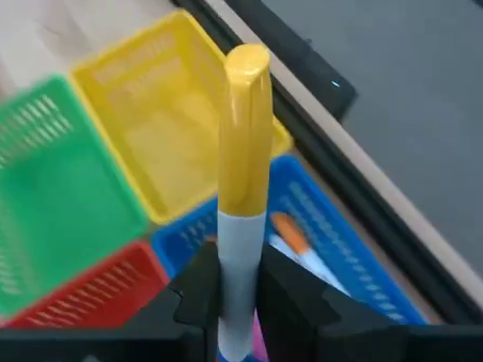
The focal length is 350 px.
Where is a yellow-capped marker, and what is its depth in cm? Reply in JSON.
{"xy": [247, 116], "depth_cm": 7.5}
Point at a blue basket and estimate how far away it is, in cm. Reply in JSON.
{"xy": [299, 199], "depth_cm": 25.3}
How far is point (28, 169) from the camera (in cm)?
31.3
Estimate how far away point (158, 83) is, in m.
0.322
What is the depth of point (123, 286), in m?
0.264
